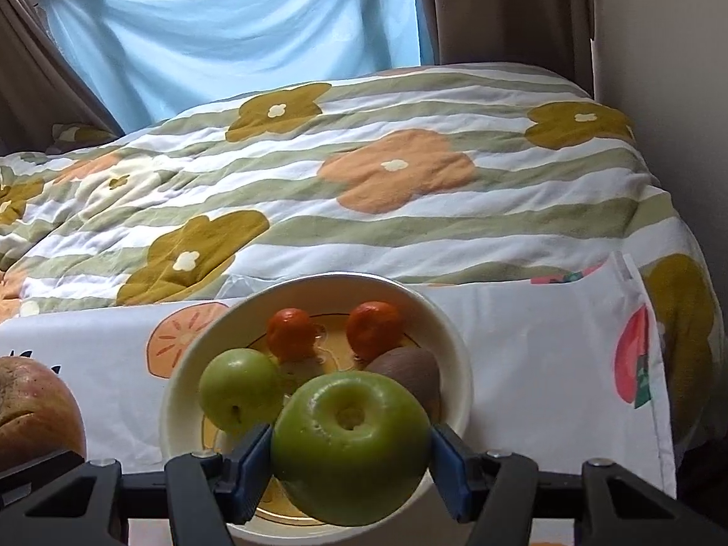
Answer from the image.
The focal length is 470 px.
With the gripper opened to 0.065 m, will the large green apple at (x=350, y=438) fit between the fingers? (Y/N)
Y
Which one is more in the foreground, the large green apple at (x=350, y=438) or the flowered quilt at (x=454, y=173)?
The large green apple sits closer.
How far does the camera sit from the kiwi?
Its depth is about 0.272 m.
